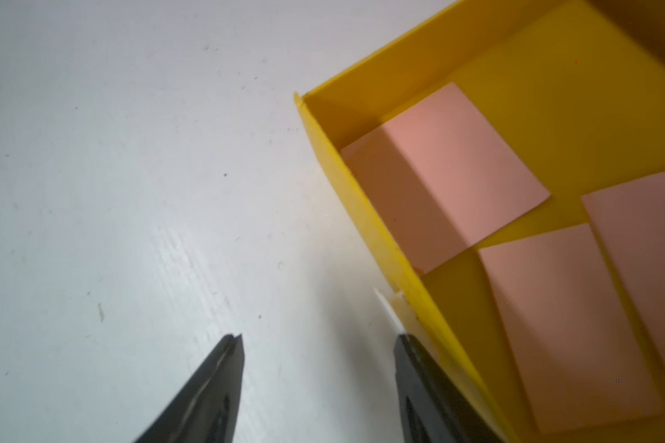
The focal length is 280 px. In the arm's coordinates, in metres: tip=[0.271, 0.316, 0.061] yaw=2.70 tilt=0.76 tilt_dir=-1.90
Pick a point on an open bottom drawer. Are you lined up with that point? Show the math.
Open bottom drawer: pixel (552, 79)
Where the gripper would land if it went straight down: (324, 327)
Gap right in the picture ~ 0.131 m
Gap up in the picture ~ 0.125 m
Picture right, in the arm's axes = (cos(yaw), sin(yaw)) = (cos(2.70), sin(2.70)) = (-0.904, 0.427)
Picture up, in the arm's axes = (-sin(yaw), cos(yaw)) = (-0.427, -0.904)
Move = gap right * picture right + gap up * picture up = 0.131 * (-0.904, 0.427) + 0.125 * (-0.427, -0.904) = (-0.172, -0.057) m
New position = tip + move = (0.271, 0.316) + (-0.172, -0.057) = (0.099, 0.259) m
Length of the move = sqrt((-0.172)**2 + (-0.057)**2) = 0.181 m
Lined up (within 0.02 m)? 0.181 >= 0.02, so no
